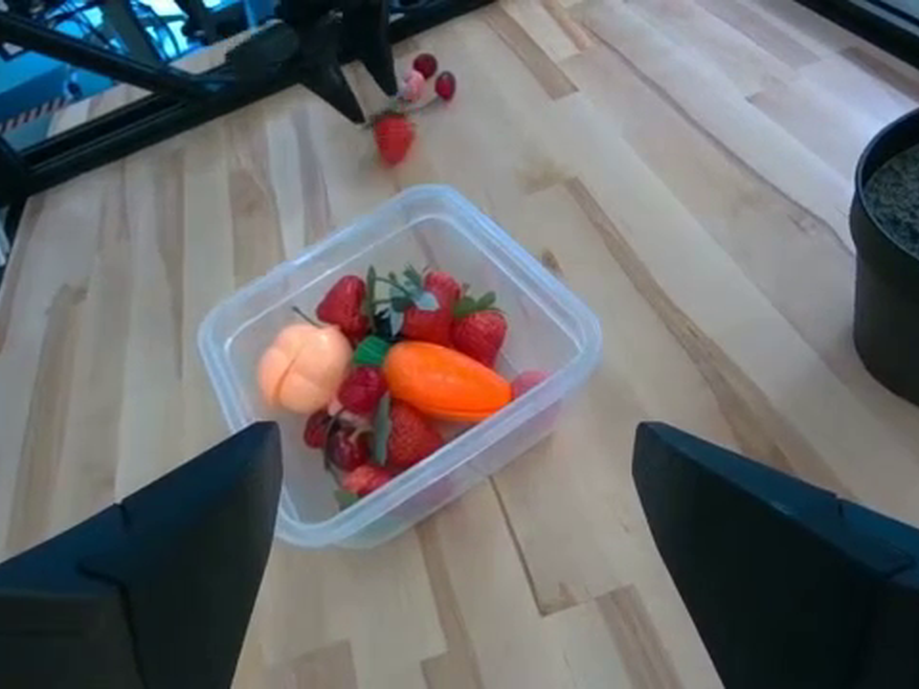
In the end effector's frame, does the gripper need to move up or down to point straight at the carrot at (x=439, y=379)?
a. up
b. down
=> b. down
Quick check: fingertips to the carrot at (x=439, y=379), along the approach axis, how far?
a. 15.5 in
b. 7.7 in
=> b. 7.7 in
